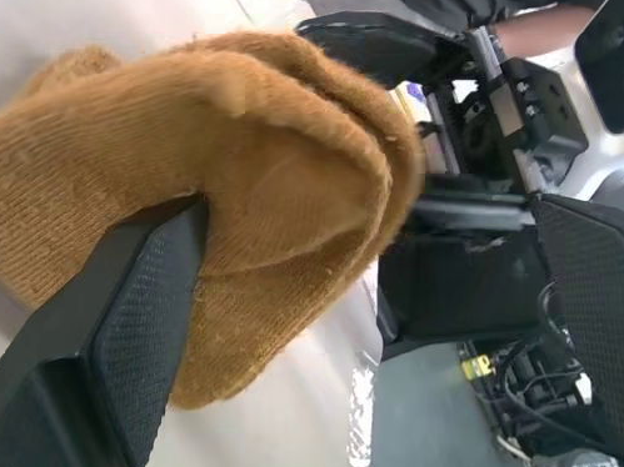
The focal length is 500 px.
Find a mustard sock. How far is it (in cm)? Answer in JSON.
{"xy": [213, 186], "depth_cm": 10.5}
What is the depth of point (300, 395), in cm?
18.4
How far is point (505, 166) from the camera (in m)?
0.172
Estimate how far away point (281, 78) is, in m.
0.089
